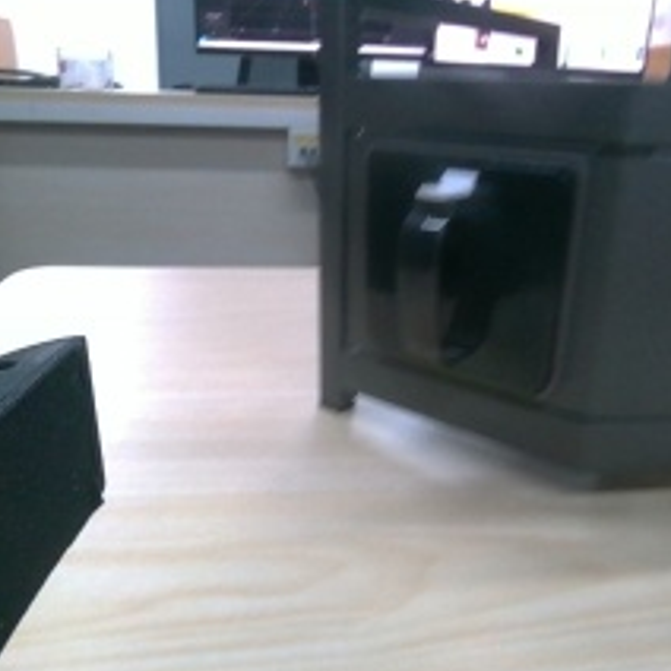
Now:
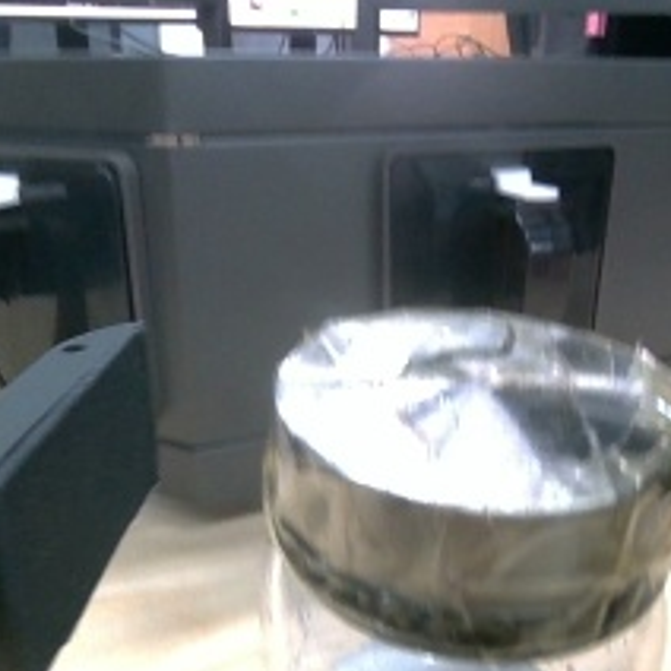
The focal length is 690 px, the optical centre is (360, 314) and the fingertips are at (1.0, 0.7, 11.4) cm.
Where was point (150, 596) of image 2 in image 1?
[540, 542]
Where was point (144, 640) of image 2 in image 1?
[544, 575]
